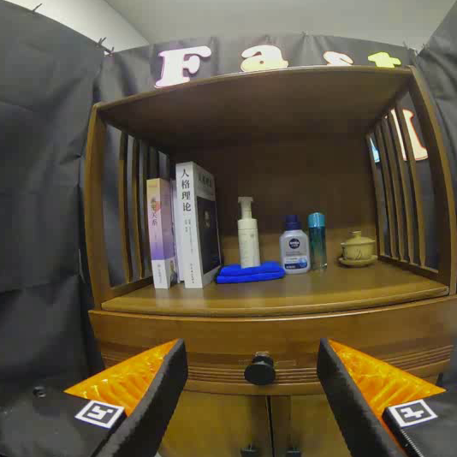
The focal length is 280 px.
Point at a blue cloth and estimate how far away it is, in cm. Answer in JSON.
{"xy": [269, 271], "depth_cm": 53.7}
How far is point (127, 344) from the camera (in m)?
0.357
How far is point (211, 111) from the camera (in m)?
0.487
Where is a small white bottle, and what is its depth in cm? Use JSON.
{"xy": [295, 240], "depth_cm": 57.6}
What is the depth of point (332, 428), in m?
0.331
